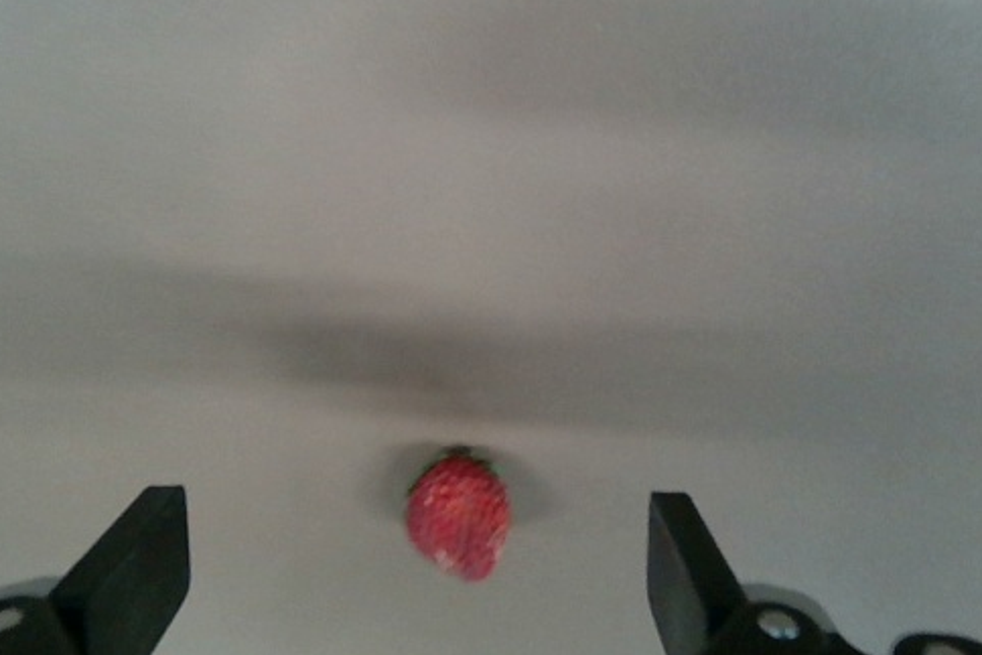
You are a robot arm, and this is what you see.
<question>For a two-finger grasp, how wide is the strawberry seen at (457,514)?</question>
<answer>2.9 cm.</answer>
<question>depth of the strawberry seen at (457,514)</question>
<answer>21.4 cm.</answer>
